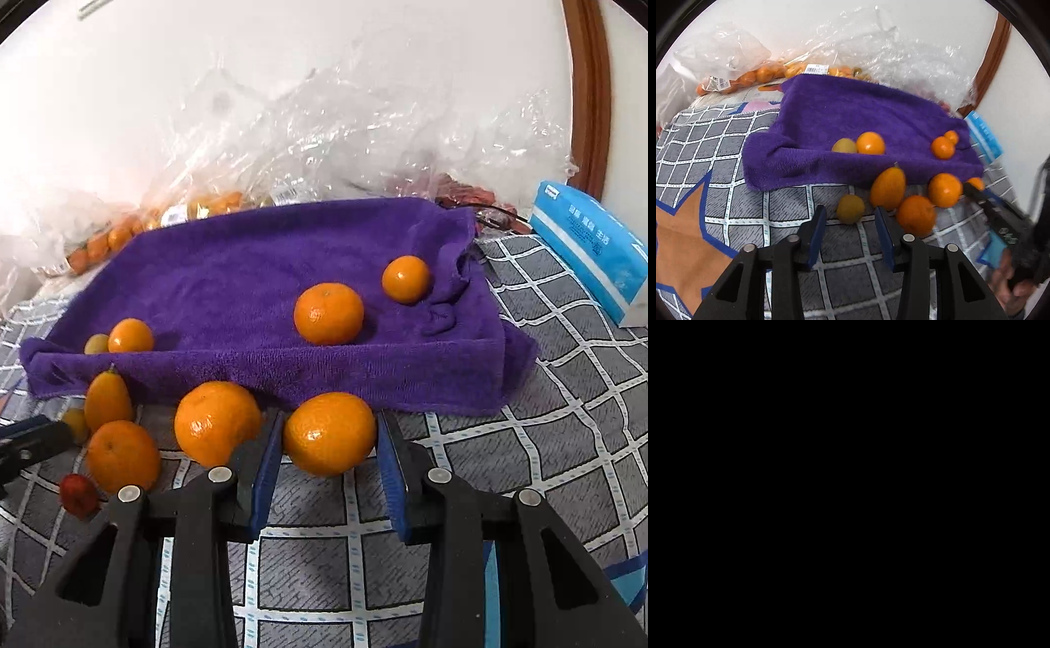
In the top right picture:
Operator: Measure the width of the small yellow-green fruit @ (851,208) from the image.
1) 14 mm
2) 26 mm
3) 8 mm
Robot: 2
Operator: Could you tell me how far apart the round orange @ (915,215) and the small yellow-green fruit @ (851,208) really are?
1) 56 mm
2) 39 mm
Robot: 1
